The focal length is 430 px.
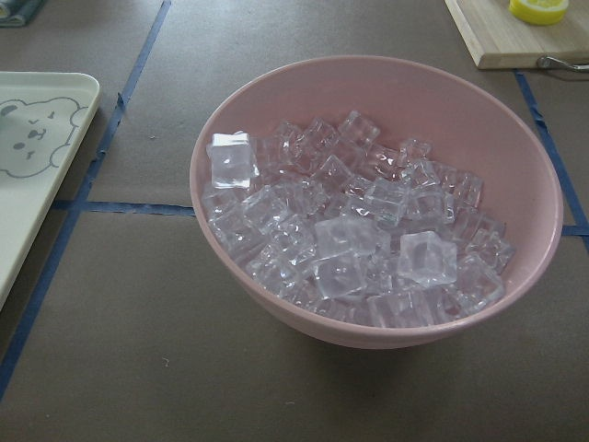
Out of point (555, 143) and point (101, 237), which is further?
point (555, 143)

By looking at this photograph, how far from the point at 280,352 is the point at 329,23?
15.55 inches

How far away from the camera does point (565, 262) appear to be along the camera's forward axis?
12.38 inches

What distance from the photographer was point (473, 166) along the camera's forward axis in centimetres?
29.2

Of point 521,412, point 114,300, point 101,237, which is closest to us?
point 521,412

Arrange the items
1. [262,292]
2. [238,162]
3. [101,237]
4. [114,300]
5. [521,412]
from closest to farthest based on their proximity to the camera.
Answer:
[262,292] < [238,162] < [521,412] < [114,300] < [101,237]

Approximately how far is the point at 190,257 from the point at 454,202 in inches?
7.38

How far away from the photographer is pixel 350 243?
23.0 cm

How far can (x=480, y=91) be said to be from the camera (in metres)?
0.282

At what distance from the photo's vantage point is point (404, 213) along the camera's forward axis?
0.884ft

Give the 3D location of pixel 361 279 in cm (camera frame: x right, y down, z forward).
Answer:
(3.4, 2.9, 21.9)

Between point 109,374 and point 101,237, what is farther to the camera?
point 101,237

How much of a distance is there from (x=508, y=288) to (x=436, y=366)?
0.273 feet

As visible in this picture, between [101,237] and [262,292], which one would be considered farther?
[101,237]

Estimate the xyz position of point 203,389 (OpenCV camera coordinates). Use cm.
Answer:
(-5.5, 10.1, 26.0)

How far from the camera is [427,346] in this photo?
10.89 inches

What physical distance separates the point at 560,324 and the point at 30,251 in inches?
14.84

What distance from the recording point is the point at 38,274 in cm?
30.4

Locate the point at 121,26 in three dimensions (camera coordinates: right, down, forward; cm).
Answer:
(-20.2, -22.9, 49.7)

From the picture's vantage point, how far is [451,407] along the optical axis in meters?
0.255

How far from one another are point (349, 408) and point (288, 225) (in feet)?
0.384

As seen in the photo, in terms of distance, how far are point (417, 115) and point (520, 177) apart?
86mm

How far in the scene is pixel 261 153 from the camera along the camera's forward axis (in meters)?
0.288
